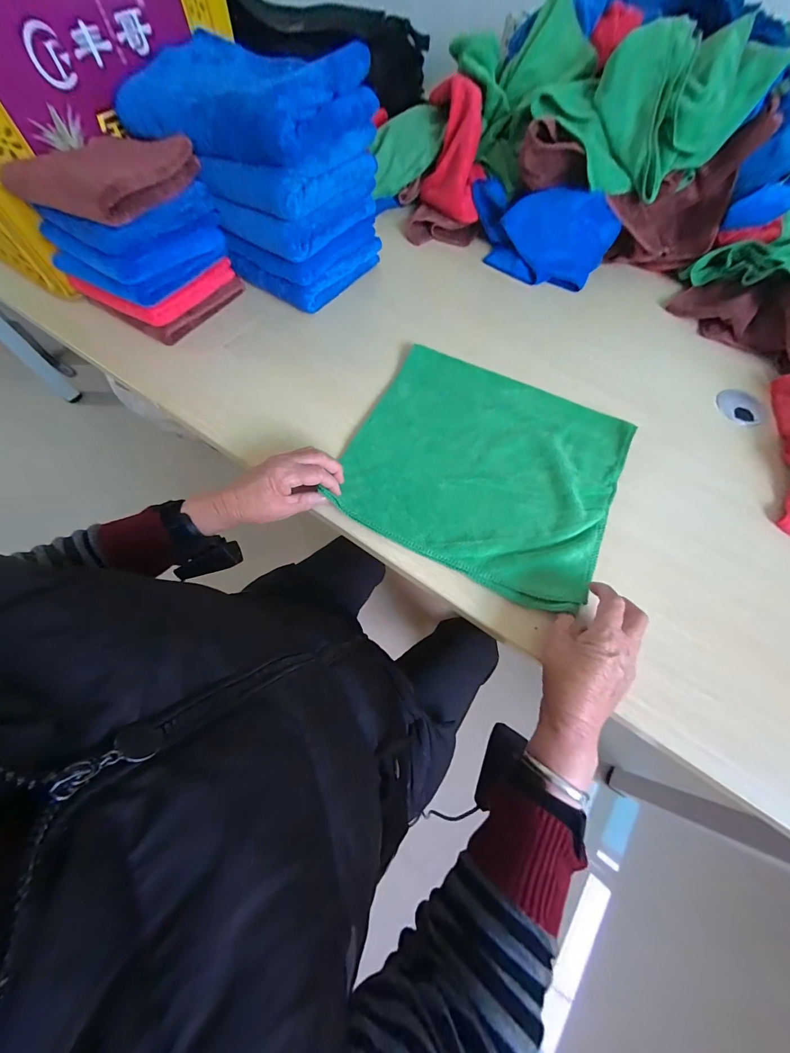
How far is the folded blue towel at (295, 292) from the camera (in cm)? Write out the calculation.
Edge pixels: (233, 268), (378, 262)
Real span ≈ 23.8 cm
Apparent span = √((378 − 233)² + (268 − 262)²) = 145 px
Focal length ≈ 350 px
Distance from the camera = focal length × real span / apparent span = 350 × 23.8 / 145 = 57.4 cm
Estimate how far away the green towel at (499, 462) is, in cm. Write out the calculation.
Edge pixels: (351, 438), (604, 533)
Real span ≈ 35.4 cm
Apparent span = √((604 − 351)² + (533 − 438)²) = 270 px
Distance from the camera = focal length × real span / apparent span = 350 × 35.4 / 270 = 45.9 cm
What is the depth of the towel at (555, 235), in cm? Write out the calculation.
Edge pixels: (481, 226), (620, 226)
Real span ≈ 24.6 cm
Apparent span = 620 − 481 = 139 px
Distance from the camera = focal length × real span / apparent span = 350 × 24.6 / 139 = 61.9 cm
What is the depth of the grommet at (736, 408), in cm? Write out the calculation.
Edge pixels: (716, 394), (762, 421)
Real span ≈ 8.2 cm
Apparent span = √((762 − 716)² + (421 − 394)²) = 53 px
Distance from the camera = focal length × real span / apparent span = 350 × 8.2 / 53 = 54.2 cm
